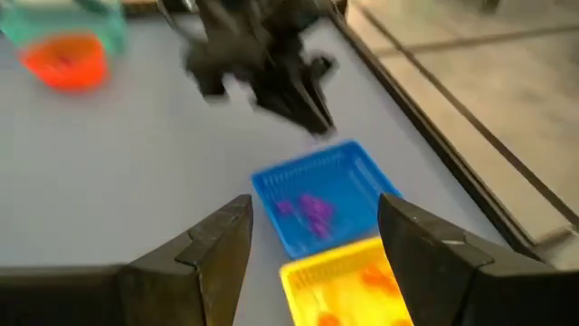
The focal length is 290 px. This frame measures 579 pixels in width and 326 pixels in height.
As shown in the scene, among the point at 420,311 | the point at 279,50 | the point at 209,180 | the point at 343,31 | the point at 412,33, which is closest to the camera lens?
the point at 420,311

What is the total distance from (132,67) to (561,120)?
2.424 metres

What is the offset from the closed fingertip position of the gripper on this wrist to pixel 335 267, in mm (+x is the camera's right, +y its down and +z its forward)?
(41, 94, 202)

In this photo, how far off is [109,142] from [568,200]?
6.574 ft

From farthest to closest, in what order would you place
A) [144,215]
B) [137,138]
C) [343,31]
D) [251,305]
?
[343,31] > [137,138] > [144,215] > [251,305]

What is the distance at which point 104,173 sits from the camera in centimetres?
39.1

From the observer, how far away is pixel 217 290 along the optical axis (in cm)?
6.8

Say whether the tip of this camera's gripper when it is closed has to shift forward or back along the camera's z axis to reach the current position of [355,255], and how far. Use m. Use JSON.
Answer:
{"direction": "forward", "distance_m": 0.198}

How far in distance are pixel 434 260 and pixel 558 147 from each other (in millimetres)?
2262

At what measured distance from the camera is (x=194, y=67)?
0.235 meters

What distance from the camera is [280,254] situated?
0.344 meters

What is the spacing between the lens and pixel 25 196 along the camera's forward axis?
0.361 metres

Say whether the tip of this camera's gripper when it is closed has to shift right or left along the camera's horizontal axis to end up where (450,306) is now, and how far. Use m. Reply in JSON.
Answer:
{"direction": "right", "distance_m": 0.027}

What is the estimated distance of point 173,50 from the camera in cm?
57.3

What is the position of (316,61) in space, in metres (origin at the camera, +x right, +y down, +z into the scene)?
(0.031, -0.104, 0.303)

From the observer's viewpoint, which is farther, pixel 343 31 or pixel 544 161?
pixel 544 161

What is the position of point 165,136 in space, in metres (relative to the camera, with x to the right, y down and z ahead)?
(-0.182, -0.038, 0.439)

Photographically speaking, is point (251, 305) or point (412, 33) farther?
point (412, 33)

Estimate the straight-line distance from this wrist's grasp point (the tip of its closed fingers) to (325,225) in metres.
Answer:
0.271

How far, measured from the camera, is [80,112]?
45.4 centimetres

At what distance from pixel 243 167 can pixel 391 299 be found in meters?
0.247

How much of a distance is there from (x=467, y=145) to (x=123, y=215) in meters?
1.788

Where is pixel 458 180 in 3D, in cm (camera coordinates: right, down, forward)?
(25.6, 2.8, 43.3)

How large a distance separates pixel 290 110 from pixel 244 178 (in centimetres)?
15.9

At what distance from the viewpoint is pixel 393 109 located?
1.705 ft

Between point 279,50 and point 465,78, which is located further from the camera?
point 465,78

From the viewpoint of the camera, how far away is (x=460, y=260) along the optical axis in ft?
0.205
